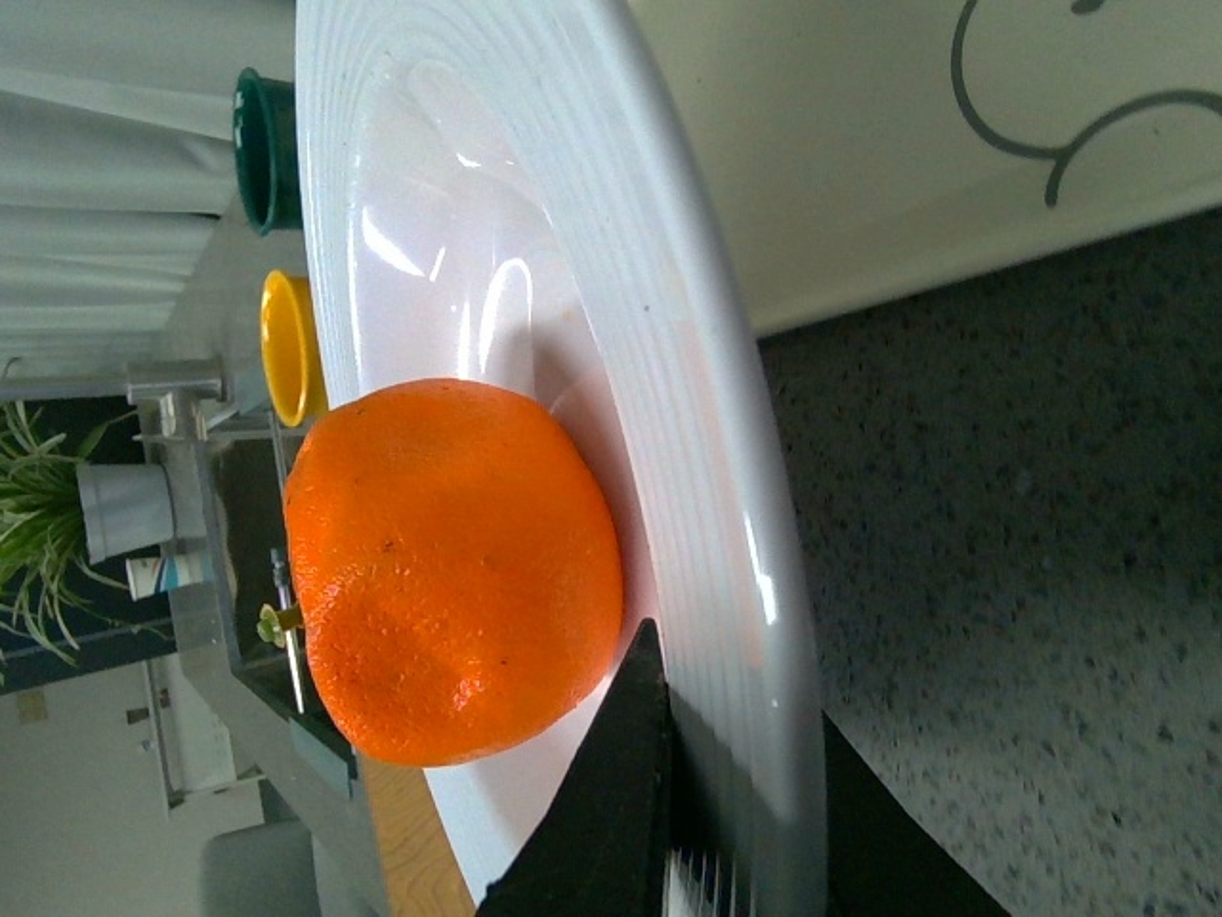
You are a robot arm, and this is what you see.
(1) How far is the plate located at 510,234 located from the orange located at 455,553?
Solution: Approx. 7.6 cm.
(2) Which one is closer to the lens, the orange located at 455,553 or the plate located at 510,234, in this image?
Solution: The orange.
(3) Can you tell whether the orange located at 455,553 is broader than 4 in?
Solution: No.
